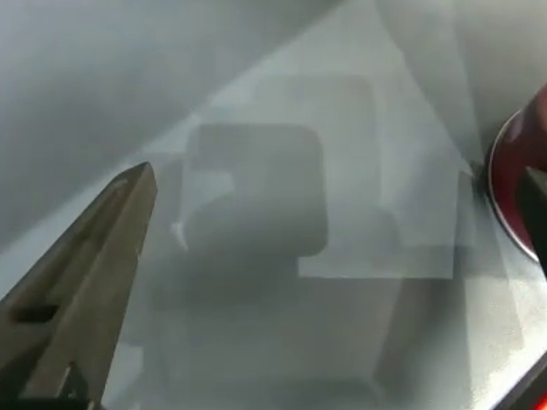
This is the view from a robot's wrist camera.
Tell which is farther away: the surface at (x=232, y=68) or the surface at (x=496, y=199).
Looks like the surface at (x=232, y=68).
please estimate depth for the surface at (x=57, y=170)
Roughly is fine.
Somewhere near 171 millimetres.
Find the real distance, not the image one, between the surface at (x=19, y=266) and the surface at (x=57, y=170). Roughly is fine.
35 millimetres or so.
From this vantage point, how far off is the surface at (x=19, y=266)? Roughly is fine.
Estimated at 160 millimetres.
